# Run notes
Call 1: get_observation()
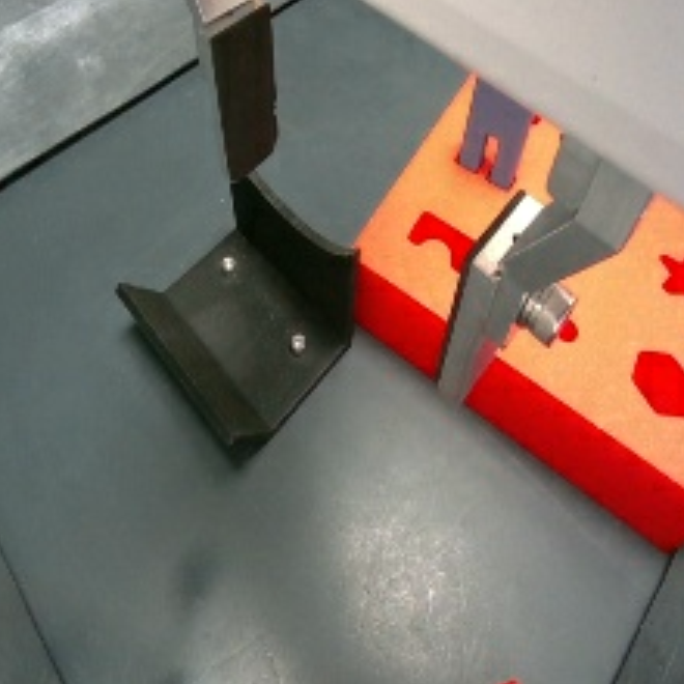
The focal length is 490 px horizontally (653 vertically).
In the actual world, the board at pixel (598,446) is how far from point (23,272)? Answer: 0.406 meters
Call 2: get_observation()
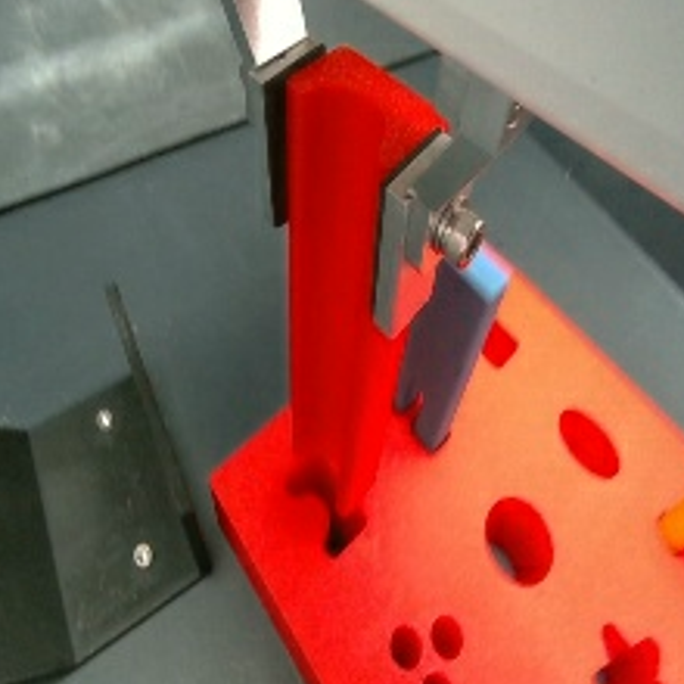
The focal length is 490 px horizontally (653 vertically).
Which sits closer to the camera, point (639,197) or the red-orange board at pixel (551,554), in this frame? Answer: the red-orange board at pixel (551,554)
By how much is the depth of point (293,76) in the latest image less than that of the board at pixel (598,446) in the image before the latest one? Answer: 0.137 meters
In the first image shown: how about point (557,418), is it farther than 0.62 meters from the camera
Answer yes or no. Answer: no
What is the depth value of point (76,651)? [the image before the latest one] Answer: 0.251 meters
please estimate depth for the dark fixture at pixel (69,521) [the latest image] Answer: 0.279 meters
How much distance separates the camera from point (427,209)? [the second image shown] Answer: 0.113 meters
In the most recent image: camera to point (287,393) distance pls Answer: 0.340 meters
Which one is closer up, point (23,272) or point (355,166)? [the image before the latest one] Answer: point (23,272)
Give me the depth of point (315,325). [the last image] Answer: 0.184 meters
